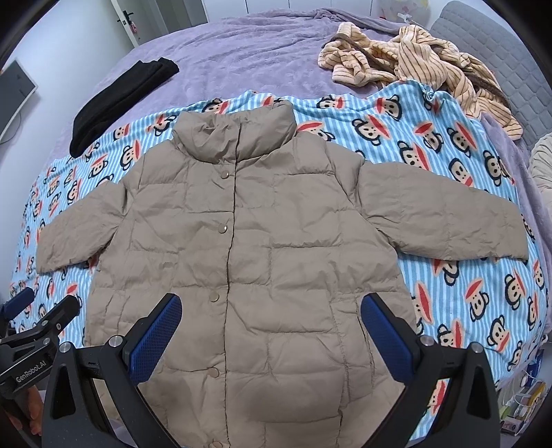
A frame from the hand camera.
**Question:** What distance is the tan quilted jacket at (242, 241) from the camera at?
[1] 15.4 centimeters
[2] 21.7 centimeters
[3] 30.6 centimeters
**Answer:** [3] 30.6 centimeters

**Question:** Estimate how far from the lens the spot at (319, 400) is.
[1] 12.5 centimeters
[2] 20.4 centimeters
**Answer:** [2] 20.4 centimeters

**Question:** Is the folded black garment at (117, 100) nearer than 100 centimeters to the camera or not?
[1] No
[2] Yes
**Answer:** [2] Yes

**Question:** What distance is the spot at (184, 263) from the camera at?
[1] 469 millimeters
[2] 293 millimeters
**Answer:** [2] 293 millimeters

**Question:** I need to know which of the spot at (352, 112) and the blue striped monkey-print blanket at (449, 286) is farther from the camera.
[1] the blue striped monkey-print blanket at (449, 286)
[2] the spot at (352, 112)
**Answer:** [2] the spot at (352, 112)

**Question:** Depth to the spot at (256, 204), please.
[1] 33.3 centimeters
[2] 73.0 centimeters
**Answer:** [1] 33.3 centimeters

